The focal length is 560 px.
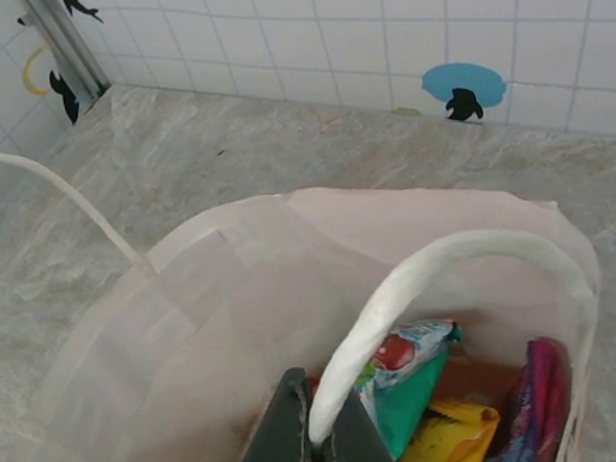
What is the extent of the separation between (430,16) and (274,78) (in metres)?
0.231

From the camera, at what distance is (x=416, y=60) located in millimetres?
585

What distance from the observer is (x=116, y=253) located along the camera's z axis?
1.970ft

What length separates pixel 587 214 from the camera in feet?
1.604

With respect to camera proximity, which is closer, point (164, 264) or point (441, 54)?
point (164, 264)

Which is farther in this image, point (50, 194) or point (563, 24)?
point (50, 194)

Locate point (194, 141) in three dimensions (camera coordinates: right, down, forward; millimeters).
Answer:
(-143, -112, 687)

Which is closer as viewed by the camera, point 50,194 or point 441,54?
point 441,54

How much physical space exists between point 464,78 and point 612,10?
0.507 feet

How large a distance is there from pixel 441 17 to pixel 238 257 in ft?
1.274

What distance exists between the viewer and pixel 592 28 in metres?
0.480

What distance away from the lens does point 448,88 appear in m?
0.598

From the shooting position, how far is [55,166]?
2.389ft

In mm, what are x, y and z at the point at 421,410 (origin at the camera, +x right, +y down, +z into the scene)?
(48, 75, 237)

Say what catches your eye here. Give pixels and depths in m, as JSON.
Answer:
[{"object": "snacks", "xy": [468, 428], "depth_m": 0.233}]

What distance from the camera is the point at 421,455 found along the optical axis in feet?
0.772

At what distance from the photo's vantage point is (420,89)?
616 millimetres

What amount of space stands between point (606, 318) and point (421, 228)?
0.283 metres
